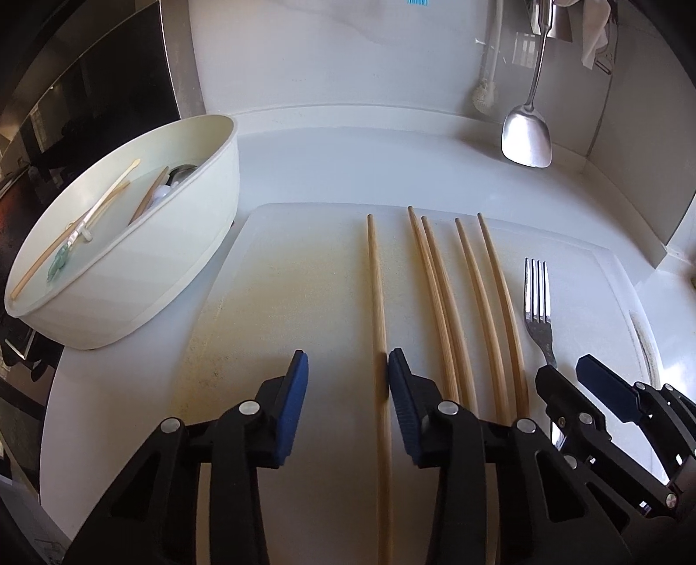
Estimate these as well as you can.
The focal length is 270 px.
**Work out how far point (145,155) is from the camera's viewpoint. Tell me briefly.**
Depth: 25.6 cm.

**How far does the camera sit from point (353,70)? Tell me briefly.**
Around 31.7 cm.

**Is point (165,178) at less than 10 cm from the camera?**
Nope

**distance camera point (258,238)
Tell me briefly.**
19.3 cm.

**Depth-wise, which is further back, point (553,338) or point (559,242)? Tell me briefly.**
The farther one is point (559,242).

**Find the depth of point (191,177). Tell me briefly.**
That's 12.6 cm.

